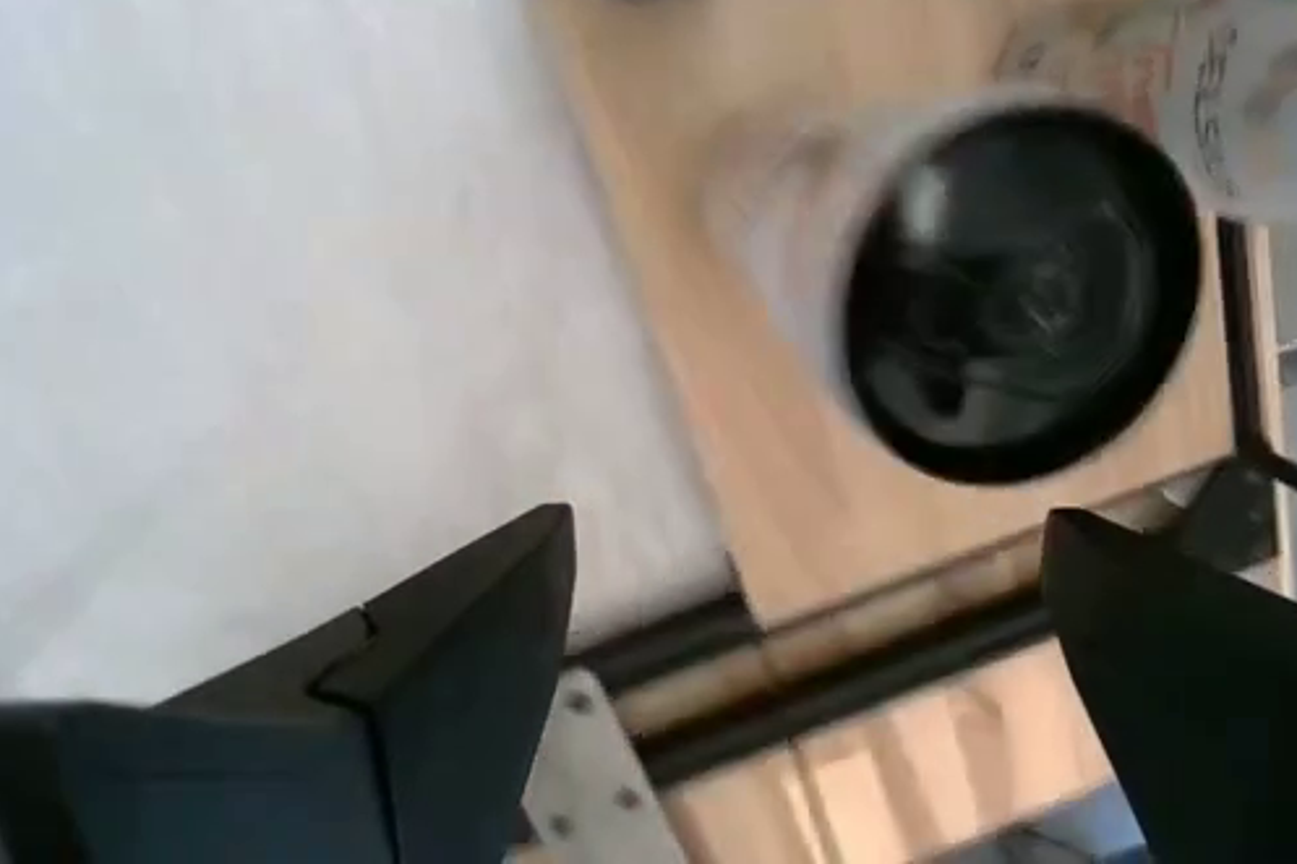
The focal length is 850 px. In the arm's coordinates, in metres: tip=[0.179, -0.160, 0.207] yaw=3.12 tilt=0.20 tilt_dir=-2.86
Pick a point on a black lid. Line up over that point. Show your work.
Black lid: pixel (1024, 291)
Spot straight below the gripper: (660, 296)
Offset right in the picture ≈ 0.031 m
Offset up in the picture ≈ 0.030 m
Picture right, in the arm's axes = (cos(yaw), sin(yaw)) = (cos(3.12), sin(3.12)) = (-1.000, 0.022)
Picture up, in the arm's axes = (-sin(yaw), cos(yaw)) = (-0.022, -1.000)
Move = offset right × picture right + offset up × picture up = 0.031 × (-1.000, 0.022) + 0.030 × (-0.022, -1.000) = (-0.032, -0.029) m
Target = tip + move = (0.179, -0.160) + (-0.032, -0.029) = (0.147, -0.189) m
Length of the move = √((-0.032)² + (-0.029)²) = 0.043 m
Lined up before the move (within 0.02 m)? 0.043 ≥ 0.02, so no
